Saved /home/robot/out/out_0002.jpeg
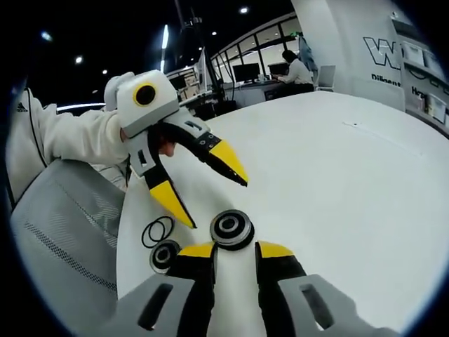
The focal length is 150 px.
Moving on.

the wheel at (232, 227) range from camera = 13.4 centimetres
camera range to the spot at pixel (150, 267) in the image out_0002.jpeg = 12.7 centimetres
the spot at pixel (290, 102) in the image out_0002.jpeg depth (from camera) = 58.0 centimetres
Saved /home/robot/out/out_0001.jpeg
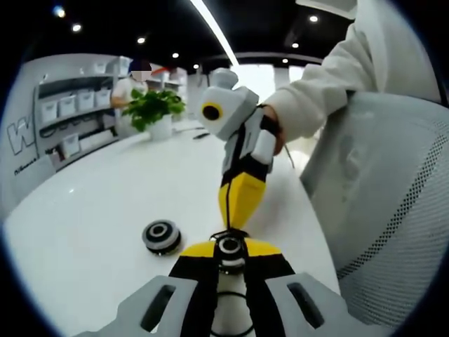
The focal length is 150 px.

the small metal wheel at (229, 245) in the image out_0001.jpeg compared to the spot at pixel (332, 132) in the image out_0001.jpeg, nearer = The small metal wheel at (229, 245) in the image out_0001.jpeg
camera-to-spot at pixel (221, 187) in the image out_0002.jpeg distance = 21.7 centimetres
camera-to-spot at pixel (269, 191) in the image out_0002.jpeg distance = 18.7 centimetres
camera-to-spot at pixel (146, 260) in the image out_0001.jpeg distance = 11.9 centimetres
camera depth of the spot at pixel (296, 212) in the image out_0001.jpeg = 18.0 centimetres
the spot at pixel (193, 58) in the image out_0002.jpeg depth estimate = 428.5 centimetres
